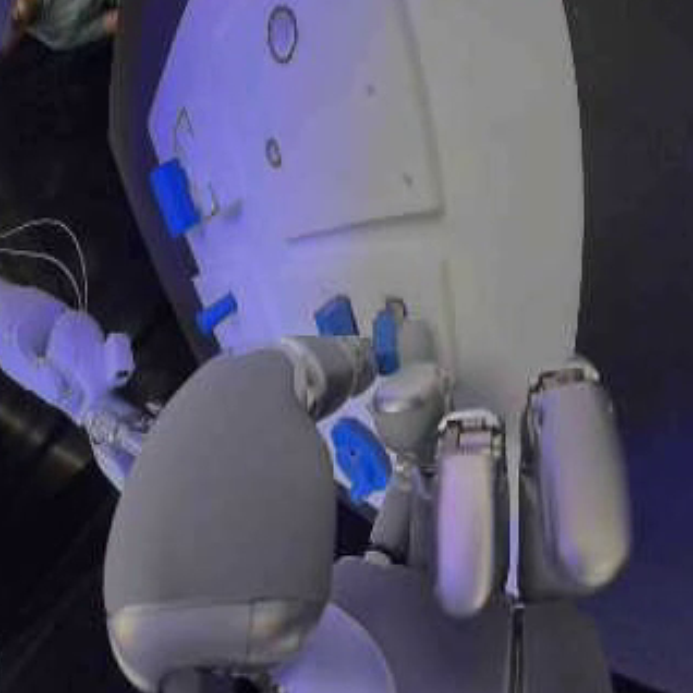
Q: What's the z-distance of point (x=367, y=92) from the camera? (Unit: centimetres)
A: 10.2 centimetres
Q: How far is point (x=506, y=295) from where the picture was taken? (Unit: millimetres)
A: 107 millimetres
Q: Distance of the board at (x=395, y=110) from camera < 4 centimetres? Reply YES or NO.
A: NO
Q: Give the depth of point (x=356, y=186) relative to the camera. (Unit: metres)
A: 0.126 metres
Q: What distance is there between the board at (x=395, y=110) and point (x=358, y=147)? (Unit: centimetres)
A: 2.2 centimetres
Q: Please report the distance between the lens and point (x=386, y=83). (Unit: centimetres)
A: 9.5 centimetres
